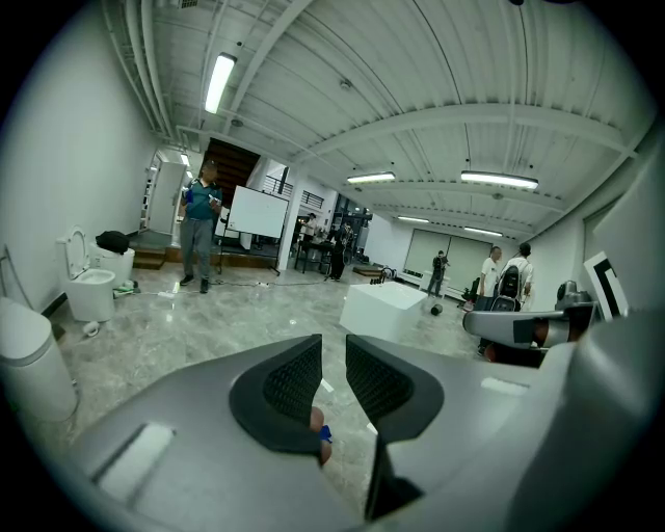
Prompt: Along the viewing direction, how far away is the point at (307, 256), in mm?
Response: I'd estimate 4083 millimetres.

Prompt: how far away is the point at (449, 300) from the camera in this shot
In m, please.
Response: That's 4.932 metres.

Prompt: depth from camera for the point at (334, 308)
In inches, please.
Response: It's about 97.5 inches away.

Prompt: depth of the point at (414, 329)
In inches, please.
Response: Depth: 88.7 inches.

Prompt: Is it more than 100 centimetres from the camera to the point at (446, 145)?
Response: yes

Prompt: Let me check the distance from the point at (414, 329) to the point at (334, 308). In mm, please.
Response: The distance is about 1358 millimetres.

